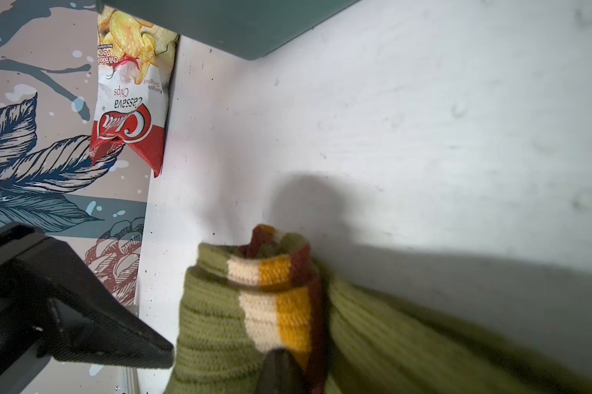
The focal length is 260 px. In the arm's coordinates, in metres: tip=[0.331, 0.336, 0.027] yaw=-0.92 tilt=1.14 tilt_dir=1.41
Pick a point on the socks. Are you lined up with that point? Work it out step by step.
Socks: at (217, 347)
Spot straight below the gripper: (278, 362)
Error right in the picture ≈ -0.002 m
Error up in the picture ≈ 0.007 m
Picture right, in the arm's axes = (cos(yaw), sin(yaw)) = (cos(-0.92), sin(-0.92)) = (0.606, -0.796)
Picture up, in the arm's axes = (-sin(yaw), cos(yaw)) = (0.796, 0.606)
Move = error right × picture right + error up × picture up = -0.002 × (0.606, -0.796) + 0.007 × (0.796, 0.606) = (0.004, 0.006) m
Target = tip + move = (0.331, 0.336) + (0.004, 0.006) = (0.335, 0.342) m
Length of the move = √(0.004² + 0.006²) = 0.007 m
Lined up (within 0.02 m)? 0.007 < 0.02, so yes
